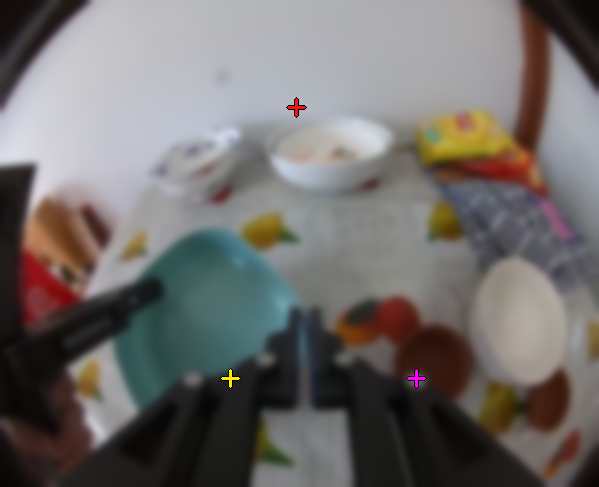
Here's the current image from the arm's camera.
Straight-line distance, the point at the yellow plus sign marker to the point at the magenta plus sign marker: 62 millimeters.
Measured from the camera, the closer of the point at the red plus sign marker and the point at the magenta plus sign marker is the point at the magenta plus sign marker.
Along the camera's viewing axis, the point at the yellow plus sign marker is 65 millimeters out.
